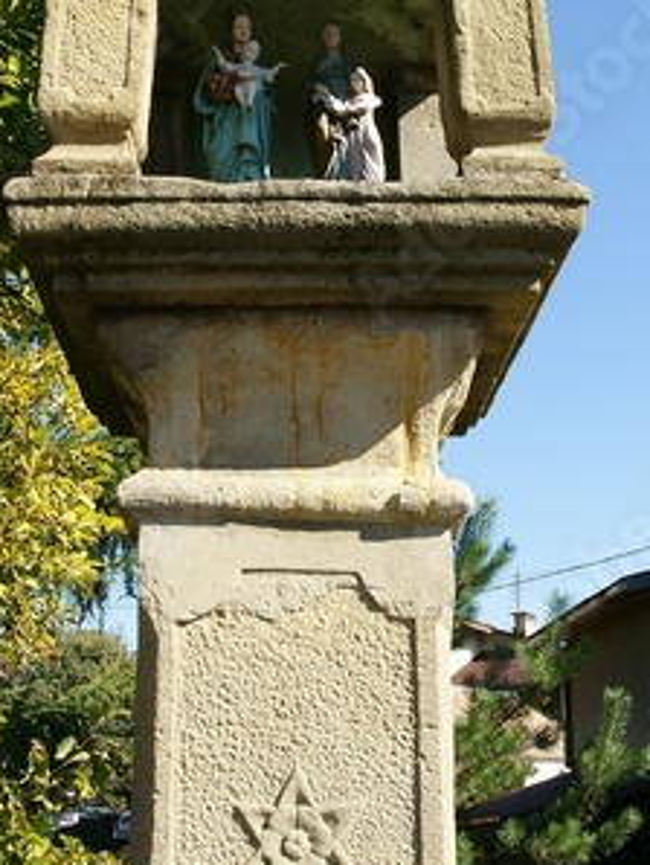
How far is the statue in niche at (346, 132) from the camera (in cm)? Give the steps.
Edges: (357, 67), (369, 183)
Physical span ≈ 30.7 cm
Apparent span = sqrt((369 - 357)^2 + (183 - 67)^2) = 117 px
Focal length ≈ 1350 px
Distance = focal length * physical span / apparent span = 1350 * 30.7 / 117 = 354.2 cm
